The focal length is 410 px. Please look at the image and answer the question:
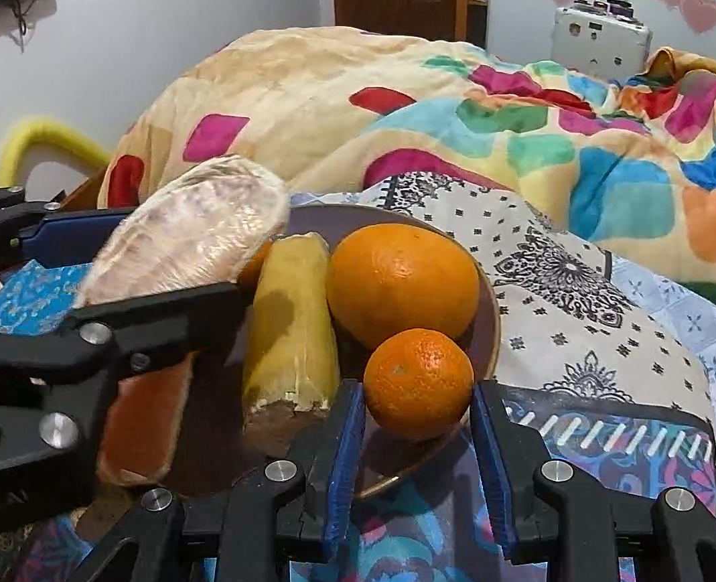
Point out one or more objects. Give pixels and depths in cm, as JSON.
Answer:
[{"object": "small mandarin", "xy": [417, 381], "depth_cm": 10.9}, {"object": "patterned bedsheet", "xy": [593, 318], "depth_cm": 19.2}]

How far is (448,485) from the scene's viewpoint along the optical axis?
138 mm

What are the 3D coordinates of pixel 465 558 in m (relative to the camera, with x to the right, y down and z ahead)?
(0.033, 0.091, 0.116)

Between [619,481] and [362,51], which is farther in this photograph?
[362,51]

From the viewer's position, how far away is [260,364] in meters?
0.142

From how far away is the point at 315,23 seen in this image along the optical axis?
7.442 feet

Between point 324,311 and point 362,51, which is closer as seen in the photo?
point 324,311

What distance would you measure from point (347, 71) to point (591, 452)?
2.208 feet

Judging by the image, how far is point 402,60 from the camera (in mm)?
676

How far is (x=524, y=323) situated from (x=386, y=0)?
8.544ft

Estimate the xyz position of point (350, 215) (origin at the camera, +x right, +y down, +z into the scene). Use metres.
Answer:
(-0.005, -0.046, 0.254)

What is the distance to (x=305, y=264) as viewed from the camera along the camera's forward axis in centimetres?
18.6

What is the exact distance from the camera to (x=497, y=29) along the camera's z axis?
4.978 feet

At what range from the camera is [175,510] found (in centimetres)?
6.6

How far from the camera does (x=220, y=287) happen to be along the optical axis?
0.109 metres

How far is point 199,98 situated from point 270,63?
0.130m

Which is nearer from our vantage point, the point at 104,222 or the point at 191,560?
the point at 191,560

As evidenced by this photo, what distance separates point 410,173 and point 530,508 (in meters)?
0.309
